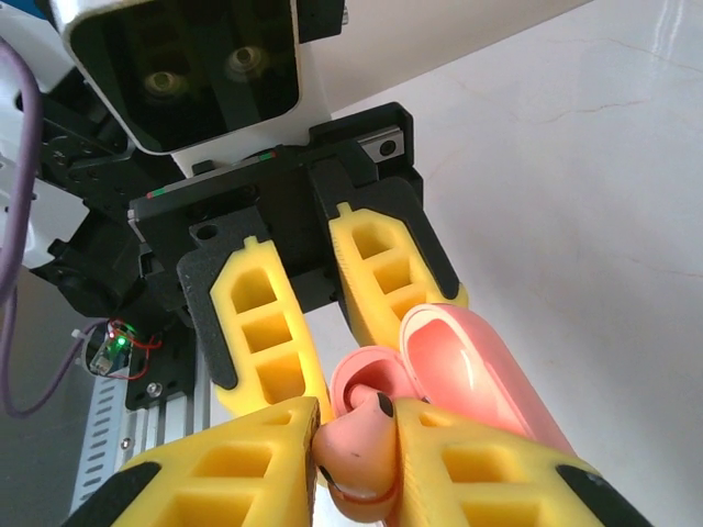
- Could you estimate how far the point at (320, 422) is from the camera in cm?
- 9 cm
- Next: the point at (90, 389) or the point at (387, 506), which is closer to the camera?
- The point at (387, 506)
- the depth at the point at (645, 208) in cm?
- 36 cm
- If I'm looking through this camera, how far away is the point at (569, 477) in cm?
- 6 cm
- What distance is the point at (51, 323) from the camera at in cm?
- 52 cm
- Not the pixel distance, the real one: how far is the point at (387, 506) from the point at (569, 477) in cm?
- 3 cm
